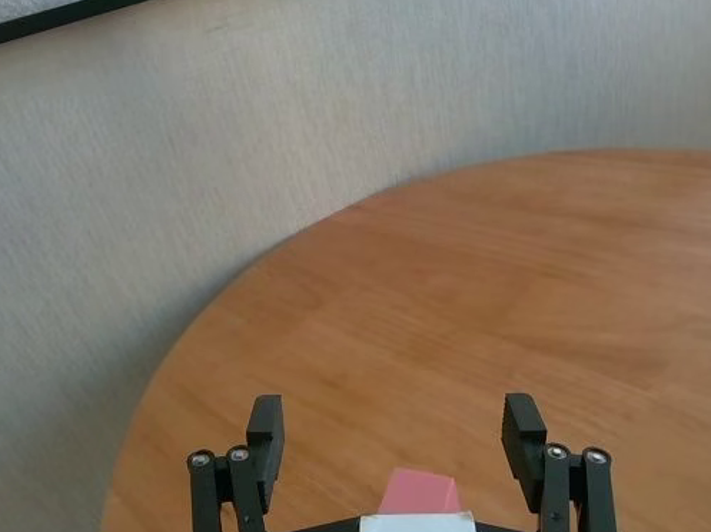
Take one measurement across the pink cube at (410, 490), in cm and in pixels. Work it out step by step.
Real size ~ 3.3 cm
Edge pixels: (385, 490), (457, 490)
Apparent size = 457 - 385 = 72 px
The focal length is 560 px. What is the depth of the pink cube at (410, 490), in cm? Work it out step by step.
Distance = focal length * real size / apparent size = 560 * 3.3 / 72 = 25.7 cm
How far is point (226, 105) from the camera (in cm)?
48.5
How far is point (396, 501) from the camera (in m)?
0.257
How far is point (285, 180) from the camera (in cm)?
54.2
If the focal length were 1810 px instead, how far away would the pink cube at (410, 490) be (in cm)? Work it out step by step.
Distance = focal length * real size / apparent size = 1810 * 3.3 / 72 = 83.0 cm
